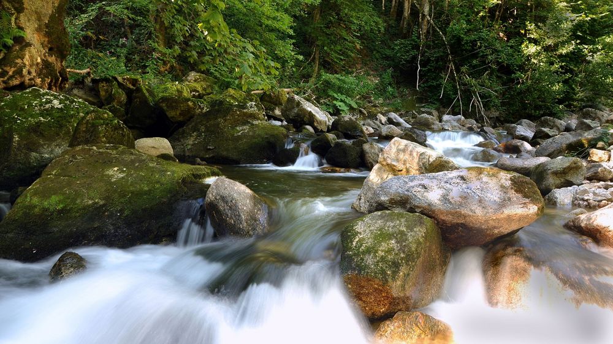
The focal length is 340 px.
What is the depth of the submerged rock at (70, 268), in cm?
309.8
